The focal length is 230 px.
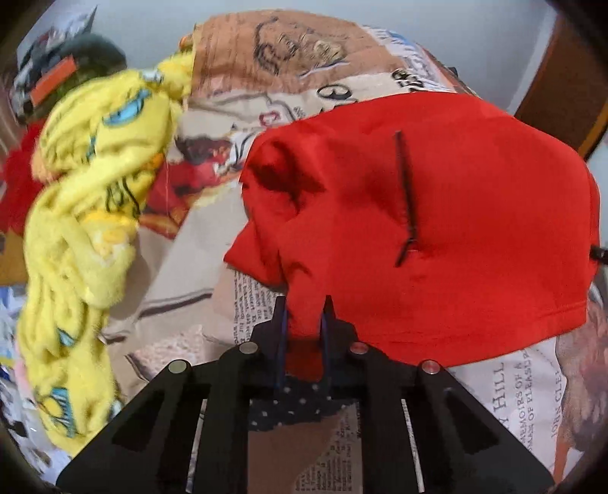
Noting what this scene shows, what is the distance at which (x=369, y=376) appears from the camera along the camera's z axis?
2.47 inches

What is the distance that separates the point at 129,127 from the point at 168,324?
8.14 inches

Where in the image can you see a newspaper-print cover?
(505, 388)

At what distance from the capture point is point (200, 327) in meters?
0.134

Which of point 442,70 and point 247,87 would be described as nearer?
point 247,87

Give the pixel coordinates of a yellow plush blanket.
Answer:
(84,236)

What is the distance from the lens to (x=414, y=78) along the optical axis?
291mm

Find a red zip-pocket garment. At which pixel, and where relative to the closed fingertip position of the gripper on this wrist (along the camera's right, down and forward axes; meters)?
[437, 213], offset (0.079, -0.054, -0.008)

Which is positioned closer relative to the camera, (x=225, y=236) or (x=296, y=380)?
(x=296, y=380)

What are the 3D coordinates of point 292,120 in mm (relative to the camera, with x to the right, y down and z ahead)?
(-20, -202, 341)

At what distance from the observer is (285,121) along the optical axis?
0.339 m

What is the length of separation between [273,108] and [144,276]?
1.052ft

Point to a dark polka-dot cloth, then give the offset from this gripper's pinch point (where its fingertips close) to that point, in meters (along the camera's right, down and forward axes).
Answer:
(296, 407), offset (-0.004, 0.063, -0.015)

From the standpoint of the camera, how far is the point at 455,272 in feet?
0.382

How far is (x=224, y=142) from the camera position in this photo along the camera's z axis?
0.918 feet

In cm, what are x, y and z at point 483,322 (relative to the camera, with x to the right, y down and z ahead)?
(10.4, 4.5, 10.0)

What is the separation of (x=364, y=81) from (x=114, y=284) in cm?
44.5

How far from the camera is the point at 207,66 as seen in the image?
28.1 centimetres

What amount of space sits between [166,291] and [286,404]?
0.385 feet

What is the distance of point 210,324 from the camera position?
5.30 inches
